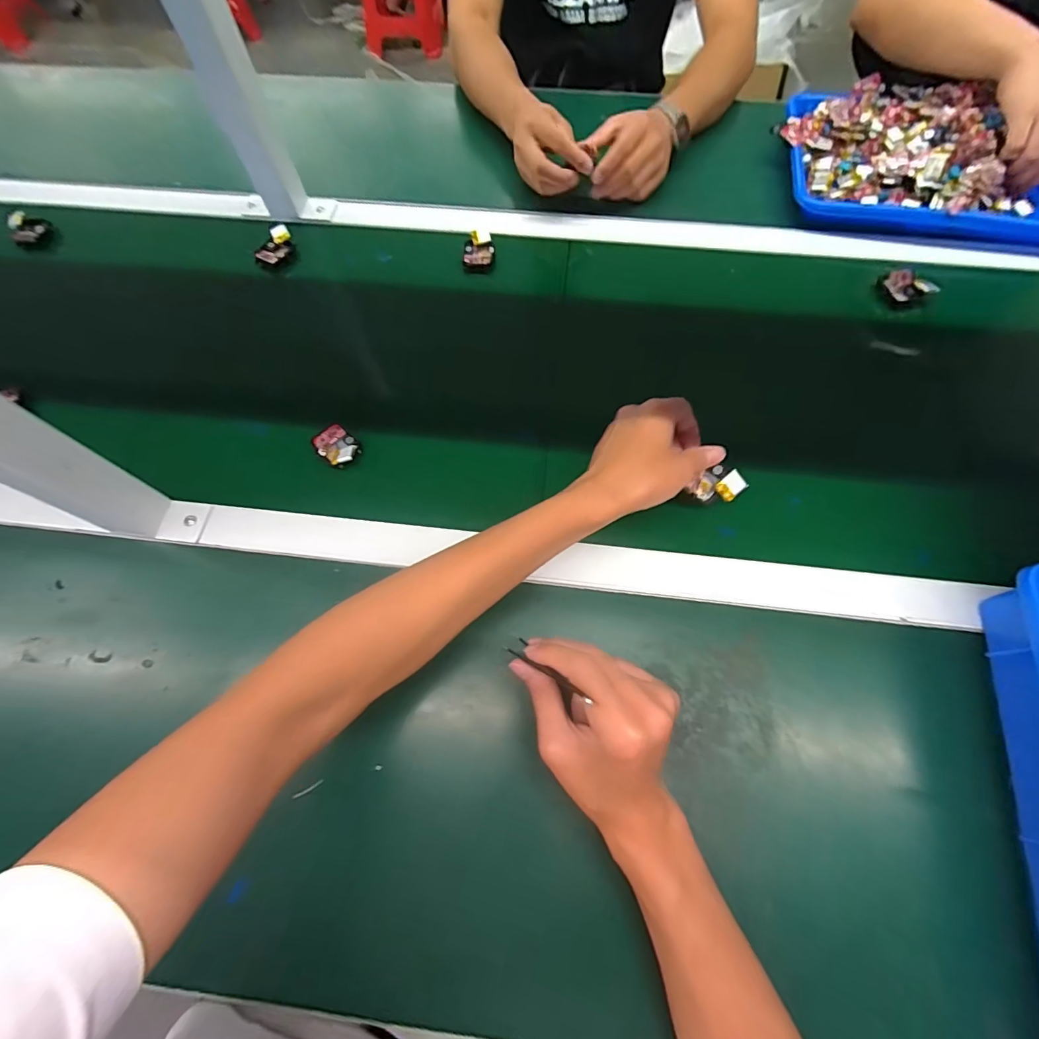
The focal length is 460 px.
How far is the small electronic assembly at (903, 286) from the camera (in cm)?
52.7
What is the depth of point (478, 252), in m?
0.553
